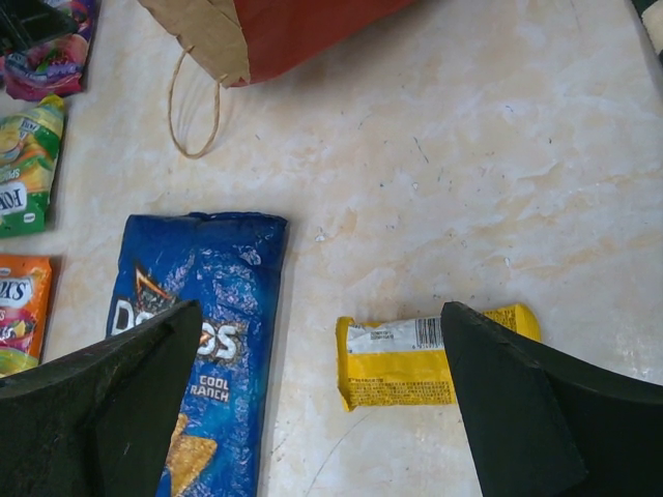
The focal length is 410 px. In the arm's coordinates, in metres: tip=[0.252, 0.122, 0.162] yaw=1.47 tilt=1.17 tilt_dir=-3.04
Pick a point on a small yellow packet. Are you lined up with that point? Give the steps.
Small yellow packet: at (392, 362)
Going straight down, the gripper lands at: (408, 328)
Gap right in the image ≈ -0.011 m
Gap up in the image ≈ -0.021 m
Image right, in the arm's axes = (cos(yaw), sin(yaw)) = (cos(1.47), sin(1.47)) = (0.101, 0.995)
Image up, in the arm's axes = (-sin(yaw), cos(yaw)) = (-0.995, 0.101)
Move = gap right × image right + gap up × image up = -0.011 × (0.101, 0.995) + (-0.021) × (-0.995, 0.101) = (0.020, -0.013) m
Target = tip + move = (0.252, 0.122) + (0.020, -0.013) = (0.272, 0.109) m
Distance to move = √(0.020² + (-0.013)²) = 0.024 m
Lined up (within 0.02 m)? 0.024 ≥ 0.02, so no
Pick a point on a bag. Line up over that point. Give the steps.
Bag: at (220, 261)
Going straight down, the gripper lands at: (408, 328)
Gap right in the image ≈ -0.141 m
Gap up in the image ≈ 0.053 m
Image right, in the arm's axes = (cos(yaw), sin(yaw)) = (cos(1.47), sin(1.47)) = (0.101, 0.995)
Image up, in the arm's axes = (-sin(yaw), cos(yaw)) = (-0.995, 0.101)
Move = gap right × image right + gap up × image up = -0.141 × (0.101, 0.995) + 0.053 × (-0.995, 0.101) = (-0.067, -0.135) m
Target = tip + move = (0.252, 0.122) + (-0.067, -0.135) = (0.185, -0.013) m
Distance to move = √((-0.067)² + (-0.135)²) = 0.151 m
Lined up to begin with (within 0.02 m)? 0.151 ≥ 0.02, so no
